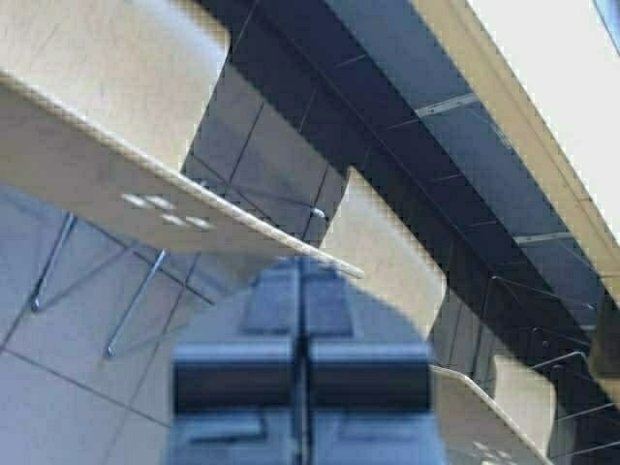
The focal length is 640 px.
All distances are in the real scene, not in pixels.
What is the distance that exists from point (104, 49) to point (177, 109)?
0.424 feet

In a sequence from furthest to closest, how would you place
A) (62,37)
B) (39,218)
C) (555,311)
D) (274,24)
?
(555,311)
(274,24)
(39,218)
(62,37)

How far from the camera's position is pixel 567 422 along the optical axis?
8.171 feet

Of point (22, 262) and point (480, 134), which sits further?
point (480, 134)

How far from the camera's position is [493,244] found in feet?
7.173

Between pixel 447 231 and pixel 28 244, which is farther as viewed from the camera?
pixel 447 231

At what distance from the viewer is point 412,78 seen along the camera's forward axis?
65.46 inches

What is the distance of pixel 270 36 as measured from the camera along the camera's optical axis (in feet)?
5.394

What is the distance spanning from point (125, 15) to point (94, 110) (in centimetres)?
13.9

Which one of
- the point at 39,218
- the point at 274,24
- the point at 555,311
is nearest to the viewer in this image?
the point at 39,218

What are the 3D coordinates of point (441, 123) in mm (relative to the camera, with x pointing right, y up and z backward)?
(361, 347, -1771)

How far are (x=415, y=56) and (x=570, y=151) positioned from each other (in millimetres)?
604

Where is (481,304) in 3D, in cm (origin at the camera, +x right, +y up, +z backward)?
(57.4, -18.3, -215.2)

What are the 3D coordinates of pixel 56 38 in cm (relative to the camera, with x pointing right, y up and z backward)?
(-31.6, 26.5, -80.8)

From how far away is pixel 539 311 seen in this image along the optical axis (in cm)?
243.7

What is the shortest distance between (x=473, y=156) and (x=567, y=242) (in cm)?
47.0

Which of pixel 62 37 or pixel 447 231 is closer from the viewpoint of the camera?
pixel 62 37

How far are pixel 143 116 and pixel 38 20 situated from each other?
6.88 inches

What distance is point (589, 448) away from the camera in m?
2.605

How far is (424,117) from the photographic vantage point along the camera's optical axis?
1.775 meters

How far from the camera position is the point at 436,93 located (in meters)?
1.679

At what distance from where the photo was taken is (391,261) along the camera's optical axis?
1313 millimetres

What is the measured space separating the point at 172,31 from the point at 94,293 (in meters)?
0.565
